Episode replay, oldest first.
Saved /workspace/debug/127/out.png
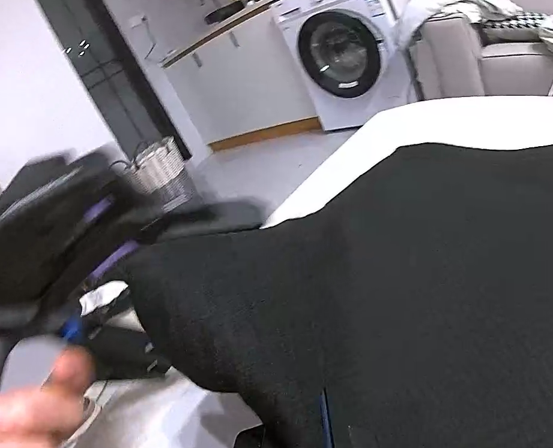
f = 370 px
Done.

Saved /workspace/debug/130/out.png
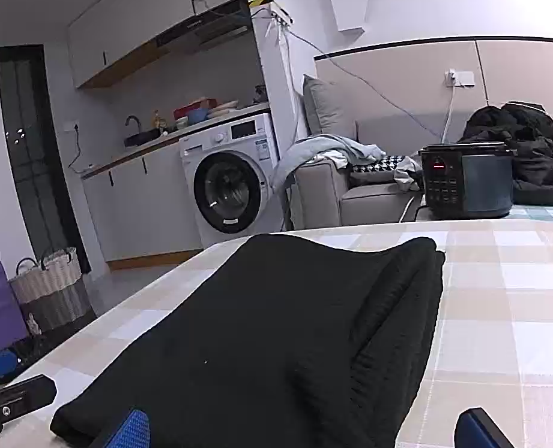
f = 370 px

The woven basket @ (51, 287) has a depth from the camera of 1.4 m.
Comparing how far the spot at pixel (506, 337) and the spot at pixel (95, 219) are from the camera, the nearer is the spot at pixel (506, 337).
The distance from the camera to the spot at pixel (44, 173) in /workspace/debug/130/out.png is 2.6 m.
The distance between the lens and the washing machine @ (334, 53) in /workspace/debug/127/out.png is 1.8 m.
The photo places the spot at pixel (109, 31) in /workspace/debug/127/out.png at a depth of 2.5 m.
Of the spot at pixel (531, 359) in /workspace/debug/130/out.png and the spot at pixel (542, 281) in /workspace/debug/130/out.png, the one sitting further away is the spot at pixel (542, 281) in /workspace/debug/130/out.png.
